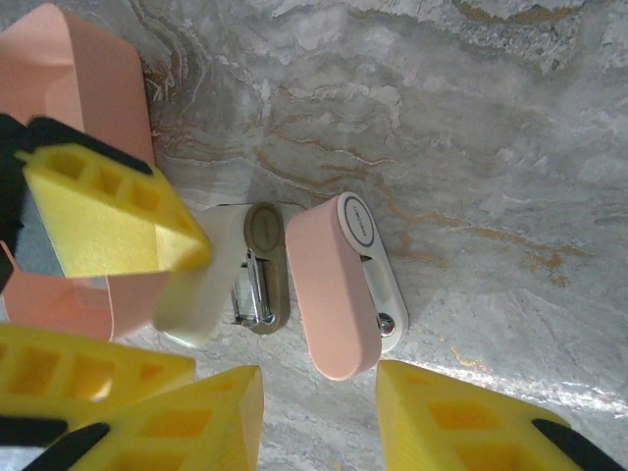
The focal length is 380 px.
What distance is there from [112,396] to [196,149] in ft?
0.476

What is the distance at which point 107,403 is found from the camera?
0.093m

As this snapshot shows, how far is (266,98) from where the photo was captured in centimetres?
18.1

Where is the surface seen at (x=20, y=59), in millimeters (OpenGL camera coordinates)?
(-187, 112, -240)

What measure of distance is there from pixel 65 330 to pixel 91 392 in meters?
0.187

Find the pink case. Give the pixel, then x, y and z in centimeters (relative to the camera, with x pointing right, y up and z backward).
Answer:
(339, 295), at (0.8, -2.0, -13.1)

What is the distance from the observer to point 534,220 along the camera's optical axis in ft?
0.427

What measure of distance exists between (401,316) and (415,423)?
91 mm

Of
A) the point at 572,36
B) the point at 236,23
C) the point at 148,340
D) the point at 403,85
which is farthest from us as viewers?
the point at 148,340

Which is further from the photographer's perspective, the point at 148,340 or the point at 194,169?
the point at 148,340

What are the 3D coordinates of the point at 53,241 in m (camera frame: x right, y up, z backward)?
(-0.093, -0.002, -0.135)

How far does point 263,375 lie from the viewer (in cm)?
20.4

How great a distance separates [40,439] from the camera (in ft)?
0.267

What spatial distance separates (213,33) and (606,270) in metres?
0.198

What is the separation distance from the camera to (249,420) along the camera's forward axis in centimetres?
7.8

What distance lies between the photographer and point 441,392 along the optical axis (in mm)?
73

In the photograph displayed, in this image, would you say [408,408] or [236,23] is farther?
[236,23]

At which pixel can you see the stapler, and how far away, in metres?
(260, 270), 0.178 metres

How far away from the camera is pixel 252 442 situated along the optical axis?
82 mm
